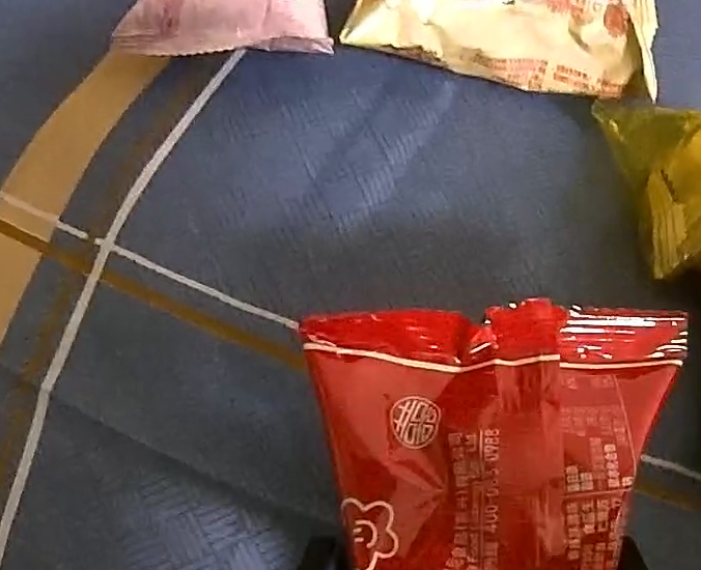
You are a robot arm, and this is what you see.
Quick one: depth of point (376, 273)?
Approximately 0.166 m
What's the depth of point (90, 89) in this frame?
Approximately 0.189 m
So how far away from us is point (449, 364) in this picture?
Approximately 0.102 m
Camera distance of point (178, 492)?
Approximately 0.142 m
